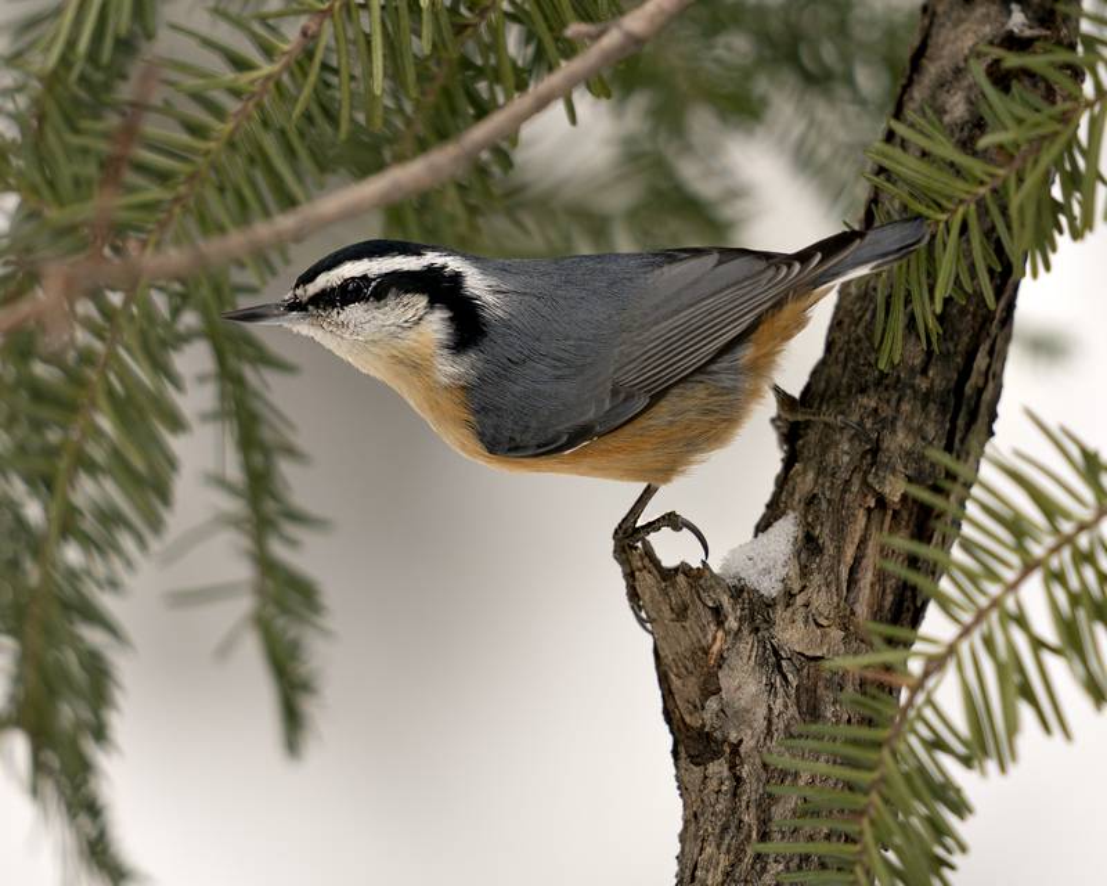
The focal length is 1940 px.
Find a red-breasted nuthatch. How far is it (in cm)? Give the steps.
Pixel: (573, 341)
Edges: (230, 319), (922, 241)
Size in pixels = sqrt((922 - 230)^2 + (319 - 241)^2) = 696 px
True size ≈ 11.1 cm
Depth = focal length * true size / size in pixels = 1940 * 11.1 / 696 = 30.9 cm
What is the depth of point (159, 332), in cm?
25.3
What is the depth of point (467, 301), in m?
0.31
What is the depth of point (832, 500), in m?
0.25
